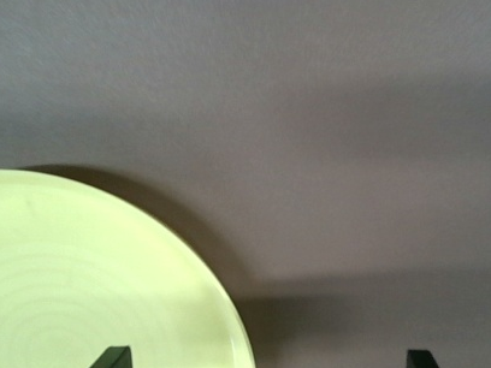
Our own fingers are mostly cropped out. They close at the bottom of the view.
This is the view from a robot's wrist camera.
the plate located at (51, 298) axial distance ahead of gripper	3 cm
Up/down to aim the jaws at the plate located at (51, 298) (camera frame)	up
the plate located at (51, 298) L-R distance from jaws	left by 10 cm
